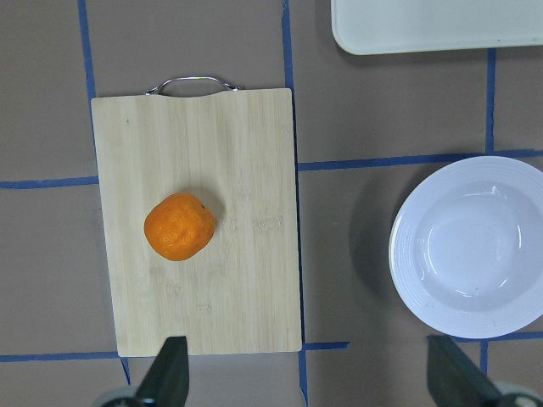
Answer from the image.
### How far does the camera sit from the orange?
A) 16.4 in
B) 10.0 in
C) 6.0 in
A

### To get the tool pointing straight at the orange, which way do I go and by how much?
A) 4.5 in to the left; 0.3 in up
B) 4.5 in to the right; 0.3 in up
A

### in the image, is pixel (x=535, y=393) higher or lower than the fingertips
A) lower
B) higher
A

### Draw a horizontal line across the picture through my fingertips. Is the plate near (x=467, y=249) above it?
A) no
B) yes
B

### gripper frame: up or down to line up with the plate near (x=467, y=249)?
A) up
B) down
B

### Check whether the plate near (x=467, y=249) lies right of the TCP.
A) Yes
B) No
A

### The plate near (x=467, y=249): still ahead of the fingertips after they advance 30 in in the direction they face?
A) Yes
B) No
B

